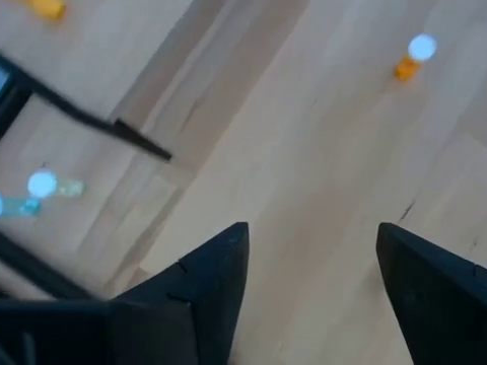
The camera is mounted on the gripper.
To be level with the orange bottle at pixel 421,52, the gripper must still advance 279 mm.
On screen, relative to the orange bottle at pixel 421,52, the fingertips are lower.
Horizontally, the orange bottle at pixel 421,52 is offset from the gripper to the right.
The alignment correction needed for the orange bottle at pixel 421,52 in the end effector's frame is 139 mm right and 71 mm up.
